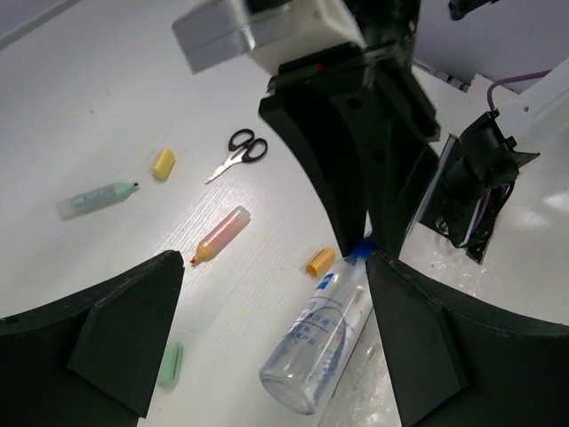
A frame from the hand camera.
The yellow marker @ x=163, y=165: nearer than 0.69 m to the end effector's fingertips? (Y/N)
Y
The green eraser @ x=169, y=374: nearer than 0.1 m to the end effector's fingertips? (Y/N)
N
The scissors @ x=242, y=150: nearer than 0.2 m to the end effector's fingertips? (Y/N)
N
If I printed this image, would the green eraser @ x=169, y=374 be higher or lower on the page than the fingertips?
lower
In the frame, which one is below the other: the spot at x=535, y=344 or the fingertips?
the spot at x=535, y=344
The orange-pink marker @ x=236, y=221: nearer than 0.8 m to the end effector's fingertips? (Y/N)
Y
